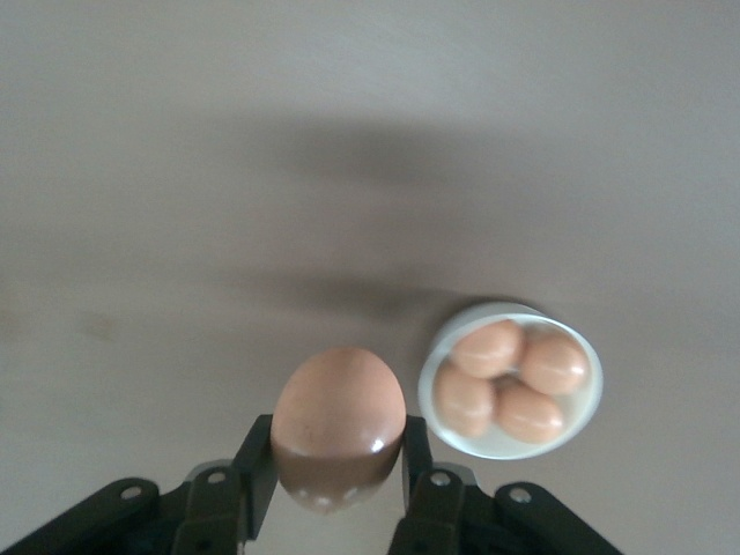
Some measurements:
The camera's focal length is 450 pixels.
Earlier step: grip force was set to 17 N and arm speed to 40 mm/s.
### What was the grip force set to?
17 N

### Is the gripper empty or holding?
Holding

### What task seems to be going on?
The gripper seems to be moving eggs into or out of a bowl.

### How far away does the bowl at [584, 412] sit from the point where this was shot?
The depth is 12.2 inches.

### Calculate the distance from the spot at pixel [624, 86] to the egg at [339, 422].
That's roughly 10.6 inches.

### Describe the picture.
A black gripper holds a brown egg above a pale surface, beside a white bowl with more brown eggs in it.

